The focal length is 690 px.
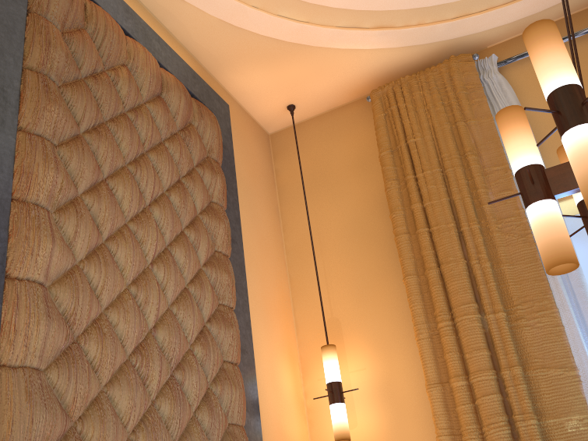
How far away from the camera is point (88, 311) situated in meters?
2.43

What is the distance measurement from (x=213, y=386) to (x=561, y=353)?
1.74 meters

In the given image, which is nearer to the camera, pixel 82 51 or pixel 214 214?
pixel 82 51

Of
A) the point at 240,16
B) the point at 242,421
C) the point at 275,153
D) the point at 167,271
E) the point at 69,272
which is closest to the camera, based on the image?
the point at 69,272

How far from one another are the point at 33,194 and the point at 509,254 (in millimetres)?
2535

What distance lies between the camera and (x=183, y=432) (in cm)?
280

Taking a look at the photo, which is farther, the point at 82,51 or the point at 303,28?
the point at 303,28

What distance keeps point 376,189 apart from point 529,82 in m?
1.13

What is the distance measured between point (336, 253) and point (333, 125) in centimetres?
96

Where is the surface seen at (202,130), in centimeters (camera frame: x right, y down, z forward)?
(-51, -50, 383)

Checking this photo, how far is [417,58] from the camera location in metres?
4.54

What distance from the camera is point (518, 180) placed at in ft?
6.78

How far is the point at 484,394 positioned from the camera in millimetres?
3525

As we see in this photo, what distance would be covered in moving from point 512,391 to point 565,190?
1785 millimetres

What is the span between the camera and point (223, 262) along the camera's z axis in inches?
139

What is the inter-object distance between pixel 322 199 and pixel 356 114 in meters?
0.65

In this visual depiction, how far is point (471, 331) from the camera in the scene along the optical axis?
3672mm

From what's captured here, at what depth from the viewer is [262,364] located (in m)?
3.80

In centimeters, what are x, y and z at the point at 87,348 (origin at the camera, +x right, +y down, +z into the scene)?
(-73, 45, 240)

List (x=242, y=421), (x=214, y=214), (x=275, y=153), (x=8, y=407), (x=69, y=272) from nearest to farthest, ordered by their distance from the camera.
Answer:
(x=8, y=407), (x=69, y=272), (x=242, y=421), (x=214, y=214), (x=275, y=153)

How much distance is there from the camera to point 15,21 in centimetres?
263

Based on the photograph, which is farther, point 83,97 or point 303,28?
point 303,28

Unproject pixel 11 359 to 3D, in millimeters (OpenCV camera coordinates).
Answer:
(-867, 427, 2077)
